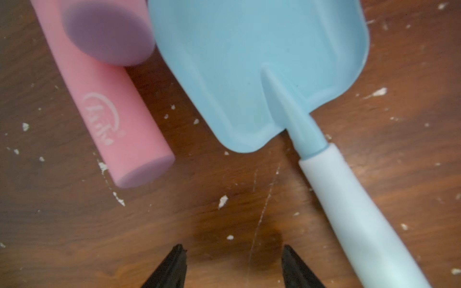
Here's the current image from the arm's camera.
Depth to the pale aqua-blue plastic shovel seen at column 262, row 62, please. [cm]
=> ~7.8 cm
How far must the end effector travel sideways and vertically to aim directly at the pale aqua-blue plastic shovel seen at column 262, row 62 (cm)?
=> 1.5 cm to the right, then 9.0 cm up
